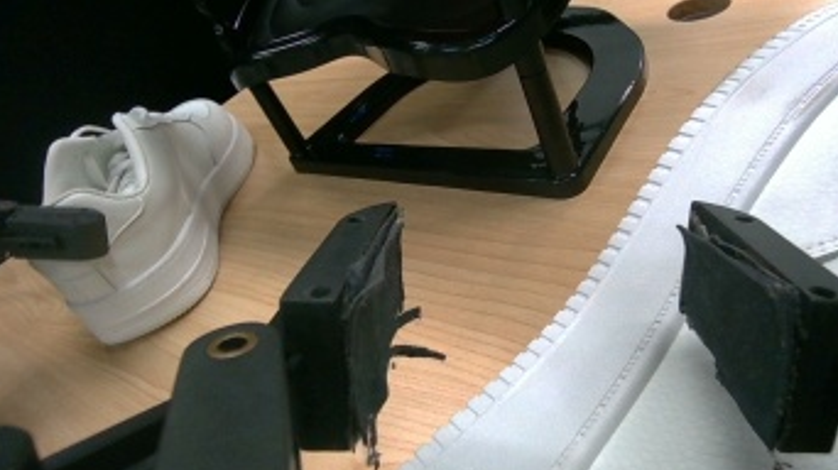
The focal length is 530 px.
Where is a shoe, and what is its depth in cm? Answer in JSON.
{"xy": [155, 172], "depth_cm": 34.1}
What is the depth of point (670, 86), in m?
0.359
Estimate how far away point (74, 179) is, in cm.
36.3
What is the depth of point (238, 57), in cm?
36.0
